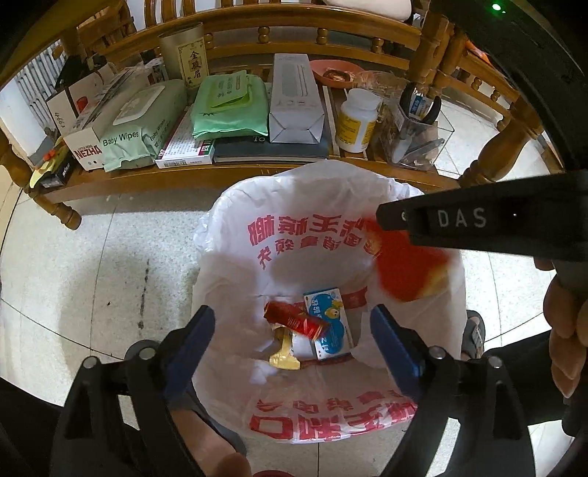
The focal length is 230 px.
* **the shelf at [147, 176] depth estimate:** 10.8 inches
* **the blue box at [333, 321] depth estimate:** 13.1 inches
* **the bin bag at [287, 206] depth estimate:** 9.3 inches
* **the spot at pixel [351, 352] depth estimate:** 10.9 inches
